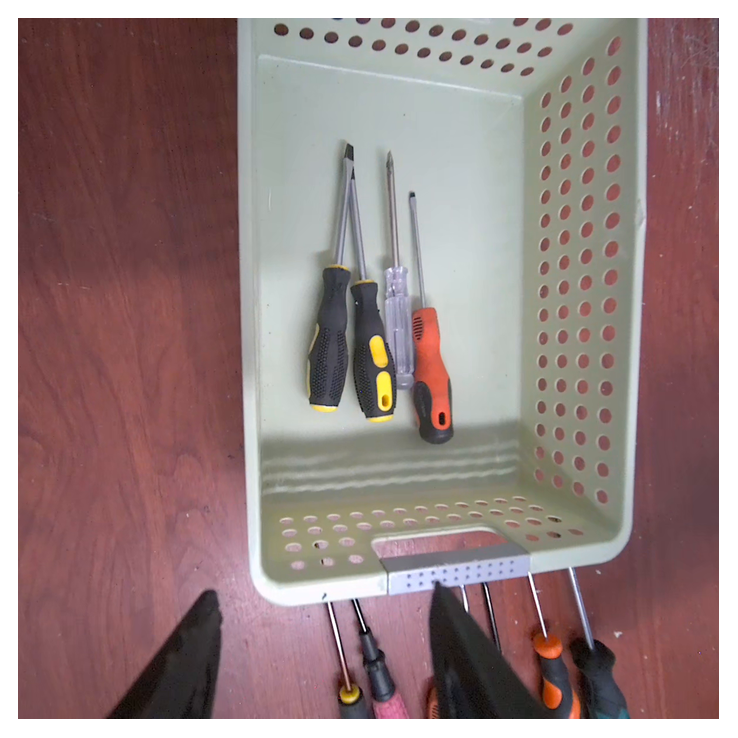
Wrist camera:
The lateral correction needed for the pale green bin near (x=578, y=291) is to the right.
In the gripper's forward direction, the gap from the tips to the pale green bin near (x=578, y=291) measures 18.4 centimeters.
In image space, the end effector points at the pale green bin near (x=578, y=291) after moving up.
